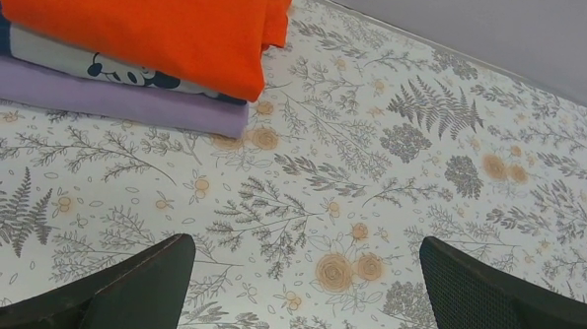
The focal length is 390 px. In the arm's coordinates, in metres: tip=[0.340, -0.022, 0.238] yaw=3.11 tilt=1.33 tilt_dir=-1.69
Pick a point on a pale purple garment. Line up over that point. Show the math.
Pale purple garment: pixel (32, 85)
Spot straight below the gripper: (219, 318)
Gap right in the image: about -0.186 m
Gap up in the image: about 0.182 m
Image right, in the arm's axes = (cos(yaw), sin(yaw)) = (cos(3.11), sin(3.11)) = (-1.000, 0.032)
Image up, in the arm's axes = (-sin(yaw), cos(yaw)) = (-0.032, -1.000)
Move = gap right * image right + gap up * image up = -0.186 * (-1.000, 0.032) + 0.182 * (-0.032, -1.000) = (0.180, -0.188) m
New position = tip + move = (0.340, -0.022) + (0.180, -0.188) = (0.520, -0.210) m
Length of the move = sqrt(0.180^2 + (-0.188)^2) = 0.260 m
Lined up before the move (within 0.02 m)? 0.260 >= 0.02, so no
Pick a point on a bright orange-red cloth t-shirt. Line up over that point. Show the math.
Bright orange-red cloth t-shirt: pixel (193, 19)
Spot straight below the gripper: (219, 318)
Gap right in the image: about -0.061 m
Gap up in the image: about 0.235 m
Image right, in the arm's axes = (cos(yaw), sin(yaw)) = (cos(3.11), sin(3.11)) = (-1.000, 0.032)
Image up, in the arm's axes = (-sin(yaw), cos(yaw)) = (-0.032, -1.000)
Move = gap right * image right + gap up * image up = -0.061 * (-1.000, 0.032) + 0.235 * (-0.032, -1.000) = (0.053, -0.237) m
New position = tip + move = (0.340, -0.022) + (0.053, -0.237) = (0.393, -0.259) m
Length of the move = sqrt(0.053^2 + (-0.237)^2) = 0.243 m
Lined up before the move (within 0.02 m)? 0.243 >= 0.02, so no
